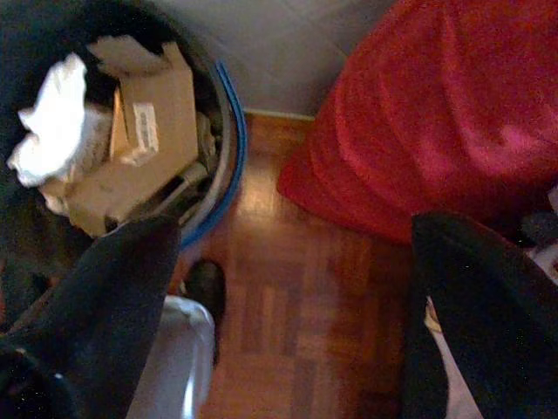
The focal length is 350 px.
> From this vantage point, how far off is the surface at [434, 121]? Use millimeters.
242 millimeters.
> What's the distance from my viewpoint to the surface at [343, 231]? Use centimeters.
64.4 centimeters.
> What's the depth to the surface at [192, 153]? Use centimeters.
41.6 centimeters.
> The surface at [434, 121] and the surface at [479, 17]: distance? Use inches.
3.2 inches.
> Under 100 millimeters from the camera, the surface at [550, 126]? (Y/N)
N.
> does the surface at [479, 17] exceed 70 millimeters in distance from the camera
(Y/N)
Y.
